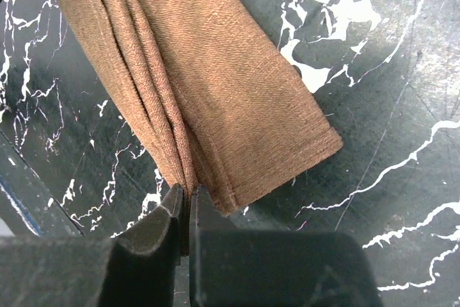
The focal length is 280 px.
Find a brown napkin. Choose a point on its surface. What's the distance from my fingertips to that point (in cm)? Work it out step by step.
Where the fingertips would meet: at (188, 189), depth ≈ 14.9 cm
Brown napkin: at (213, 99), depth ≈ 16.0 cm
Ahead = object depth − fingertip depth = 16.0 − 14.9 = 1.1 cm
Right of the fingertips ≈ 1.4 cm
Down from the fingertips ≈ -5.1 cm
Straight-line distance = √(ahead² + right² + down²) = √(1.1² + 1.4² + (-5.1)²) = 5.4 cm
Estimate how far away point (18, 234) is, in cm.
35.4
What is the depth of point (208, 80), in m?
0.16
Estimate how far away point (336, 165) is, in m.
0.14
